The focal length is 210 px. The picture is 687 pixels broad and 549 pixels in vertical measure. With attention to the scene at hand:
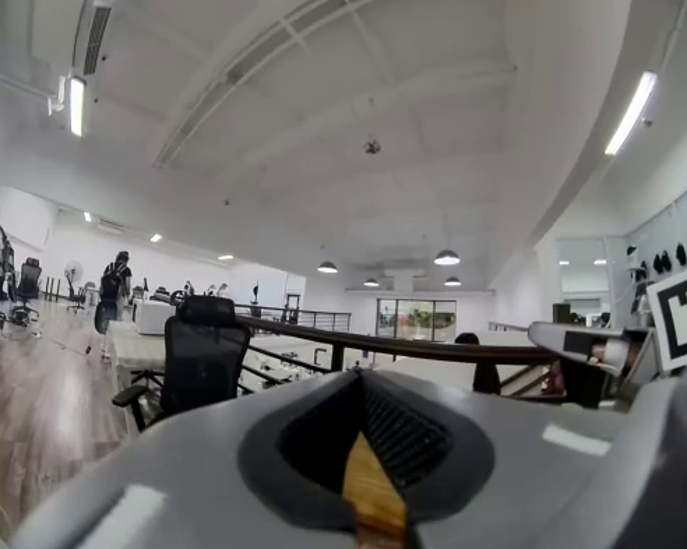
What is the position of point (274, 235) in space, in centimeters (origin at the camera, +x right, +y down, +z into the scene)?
(-179.2, -101.0, 524.0)

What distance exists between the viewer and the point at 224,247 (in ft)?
14.261

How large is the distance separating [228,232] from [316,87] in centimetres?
353.0

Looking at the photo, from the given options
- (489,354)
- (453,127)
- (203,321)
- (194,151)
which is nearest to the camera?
(489,354)

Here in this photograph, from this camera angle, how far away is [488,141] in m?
2.342

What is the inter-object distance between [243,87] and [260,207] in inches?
121.50

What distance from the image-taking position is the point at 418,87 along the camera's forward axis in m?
1.818

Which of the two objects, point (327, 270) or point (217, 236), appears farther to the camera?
point (327, 270)

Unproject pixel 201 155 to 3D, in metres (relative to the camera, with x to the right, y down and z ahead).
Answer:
(-2.575, -2.130, 3.082)

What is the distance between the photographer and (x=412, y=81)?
5.779 feet

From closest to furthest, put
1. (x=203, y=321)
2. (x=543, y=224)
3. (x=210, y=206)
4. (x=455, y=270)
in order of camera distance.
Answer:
(x=203, y=321), (x=543, y=224), (x=210, y=206), (x=455, y=270)

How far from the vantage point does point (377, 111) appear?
224.0 cm

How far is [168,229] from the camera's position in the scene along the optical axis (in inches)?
134.33

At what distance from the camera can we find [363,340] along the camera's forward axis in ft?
3.457

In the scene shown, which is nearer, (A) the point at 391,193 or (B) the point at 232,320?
(B) the point at 232,320

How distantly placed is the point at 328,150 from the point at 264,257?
10.346ft

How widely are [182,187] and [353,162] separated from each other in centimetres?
343.2

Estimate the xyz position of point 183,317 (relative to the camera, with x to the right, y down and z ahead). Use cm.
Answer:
(-92.9, 25.3, 104.5)

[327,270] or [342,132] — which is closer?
[342,132]

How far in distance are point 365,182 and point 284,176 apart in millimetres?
1564

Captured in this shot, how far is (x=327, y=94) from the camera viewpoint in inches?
81.09

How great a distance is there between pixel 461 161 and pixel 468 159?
11.4cm

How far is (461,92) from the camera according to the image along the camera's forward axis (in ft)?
5.746
